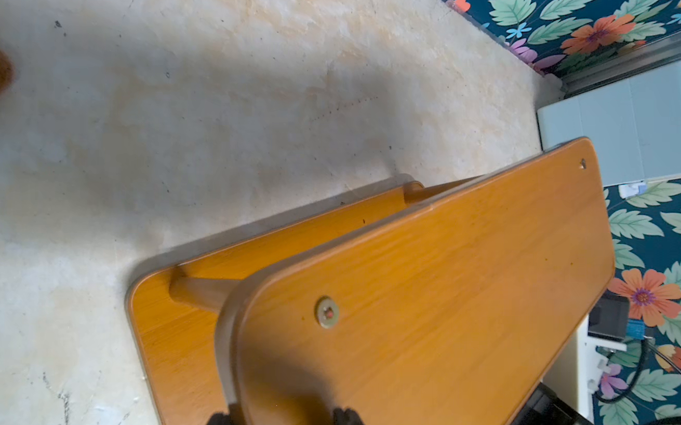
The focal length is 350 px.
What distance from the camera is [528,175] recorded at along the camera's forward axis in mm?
200

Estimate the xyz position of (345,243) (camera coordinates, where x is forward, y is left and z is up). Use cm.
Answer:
(10.5, -0.1, -0.9)

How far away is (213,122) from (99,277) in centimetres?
12.1

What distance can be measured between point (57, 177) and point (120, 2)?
113 millimetres

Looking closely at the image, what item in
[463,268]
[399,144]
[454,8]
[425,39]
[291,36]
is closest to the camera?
[463,268]

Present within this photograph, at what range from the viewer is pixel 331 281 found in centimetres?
10.0

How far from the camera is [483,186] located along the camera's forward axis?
16.7 cm

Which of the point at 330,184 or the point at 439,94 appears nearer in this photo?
the point at 330,184

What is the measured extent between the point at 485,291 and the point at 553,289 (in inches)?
2.93

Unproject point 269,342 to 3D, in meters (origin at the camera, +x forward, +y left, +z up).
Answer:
(0.084, 0.018, -0.031)

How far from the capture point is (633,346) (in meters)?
0.674

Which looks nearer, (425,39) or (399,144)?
(399,144)

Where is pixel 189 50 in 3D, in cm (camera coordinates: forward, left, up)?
(23.3, 10.6, 10.5)

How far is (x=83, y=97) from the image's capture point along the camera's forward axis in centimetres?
18.4

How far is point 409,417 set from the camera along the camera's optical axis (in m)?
0.113

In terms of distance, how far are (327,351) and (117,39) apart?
21.9cm

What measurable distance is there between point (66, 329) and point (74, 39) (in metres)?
0.154

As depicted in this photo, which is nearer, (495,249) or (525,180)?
(495,249)

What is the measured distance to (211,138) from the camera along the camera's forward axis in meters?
0.235

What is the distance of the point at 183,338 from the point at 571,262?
0.771 ft

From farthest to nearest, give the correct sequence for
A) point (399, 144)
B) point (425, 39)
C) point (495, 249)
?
point (425, 39) > point (399, 144) > point (495, 249)

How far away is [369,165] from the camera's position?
1.124 ft

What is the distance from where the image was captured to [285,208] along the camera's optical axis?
10.59 inches
